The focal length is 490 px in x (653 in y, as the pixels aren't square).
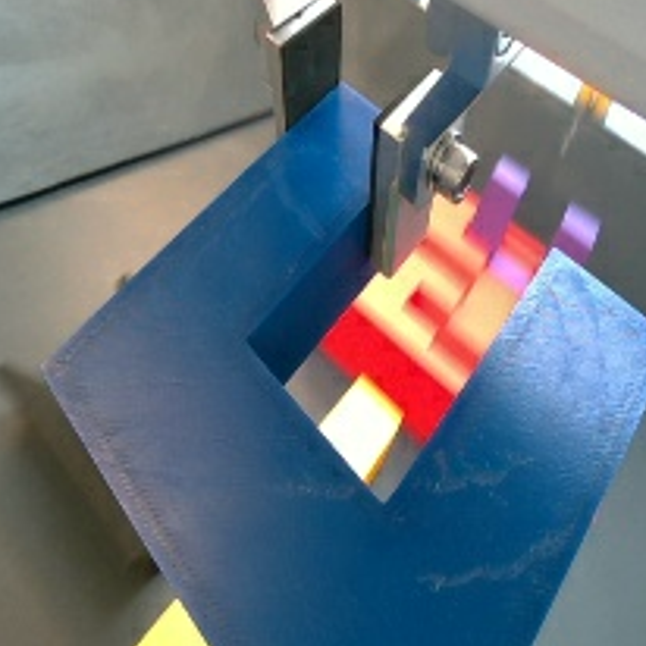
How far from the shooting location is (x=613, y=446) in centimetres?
10.4

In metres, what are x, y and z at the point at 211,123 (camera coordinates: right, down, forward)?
(-0.127, -0.171, 0.553)

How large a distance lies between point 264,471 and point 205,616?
0.076 ft

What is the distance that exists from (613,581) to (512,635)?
33.9cm

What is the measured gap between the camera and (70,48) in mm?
441

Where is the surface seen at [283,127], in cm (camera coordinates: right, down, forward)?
(-1.2, -4.4, 14.5)

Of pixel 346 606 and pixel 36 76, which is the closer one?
pixel 346 606

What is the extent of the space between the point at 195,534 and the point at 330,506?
0.090 ft

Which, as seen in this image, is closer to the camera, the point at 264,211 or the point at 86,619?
the point at 264,211

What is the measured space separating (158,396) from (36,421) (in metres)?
0.191

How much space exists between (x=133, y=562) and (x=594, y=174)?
53.5 cm

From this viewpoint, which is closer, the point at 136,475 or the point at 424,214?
the point at 136,475

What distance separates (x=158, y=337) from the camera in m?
0.118

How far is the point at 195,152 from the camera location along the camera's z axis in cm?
52.8

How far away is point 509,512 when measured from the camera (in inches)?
3.89

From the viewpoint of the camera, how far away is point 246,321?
0.119m

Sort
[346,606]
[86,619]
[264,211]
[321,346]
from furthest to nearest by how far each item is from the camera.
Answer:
[321,346], [86,619], [264,211], [346,606]

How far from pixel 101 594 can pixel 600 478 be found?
0.248 m

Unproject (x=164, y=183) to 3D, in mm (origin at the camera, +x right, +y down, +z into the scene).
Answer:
(-157, -104, 480)

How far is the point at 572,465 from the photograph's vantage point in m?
0.102

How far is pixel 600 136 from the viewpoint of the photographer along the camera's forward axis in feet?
1.723

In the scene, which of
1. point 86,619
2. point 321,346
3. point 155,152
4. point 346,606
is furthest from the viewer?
point 155,152

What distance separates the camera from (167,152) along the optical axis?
51.3 centimetres
